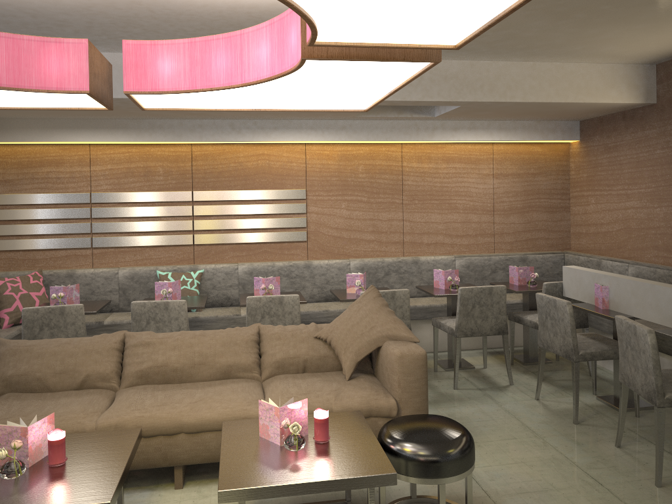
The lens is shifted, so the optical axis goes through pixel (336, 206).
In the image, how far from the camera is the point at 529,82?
463cm

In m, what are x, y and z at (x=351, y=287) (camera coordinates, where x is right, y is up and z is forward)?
(0.13, -0.67, 4.80)

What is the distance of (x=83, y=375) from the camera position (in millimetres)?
3219

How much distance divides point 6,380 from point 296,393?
1.59 meters

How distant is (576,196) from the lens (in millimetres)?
5983

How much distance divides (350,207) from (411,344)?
2.63 metres

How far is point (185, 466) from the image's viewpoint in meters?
3.05

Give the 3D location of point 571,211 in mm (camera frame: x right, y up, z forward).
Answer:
(2466, -56, 6081)

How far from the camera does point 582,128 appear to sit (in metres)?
5.86

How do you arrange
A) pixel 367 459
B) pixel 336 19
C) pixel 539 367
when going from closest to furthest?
pixel 336 19 → pixel 367 459 → pixel 539 367

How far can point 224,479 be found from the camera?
2.14 metres

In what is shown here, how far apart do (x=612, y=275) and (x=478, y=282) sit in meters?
1.90

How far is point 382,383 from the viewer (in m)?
3.29

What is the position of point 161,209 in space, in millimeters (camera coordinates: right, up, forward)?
(-1618, -25, 5387)

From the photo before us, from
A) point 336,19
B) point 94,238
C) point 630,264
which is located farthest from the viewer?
point 94,238

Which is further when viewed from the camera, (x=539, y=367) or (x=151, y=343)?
(x=539, y=367)

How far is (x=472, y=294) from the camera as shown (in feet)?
14.2

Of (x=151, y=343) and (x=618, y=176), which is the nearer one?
(x=151, y=343)

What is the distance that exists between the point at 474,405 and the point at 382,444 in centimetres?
172

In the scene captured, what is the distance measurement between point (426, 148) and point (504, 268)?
142 cm

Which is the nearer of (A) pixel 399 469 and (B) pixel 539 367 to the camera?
(A) pixel 399 469

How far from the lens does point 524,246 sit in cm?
601

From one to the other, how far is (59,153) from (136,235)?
1.00 meters
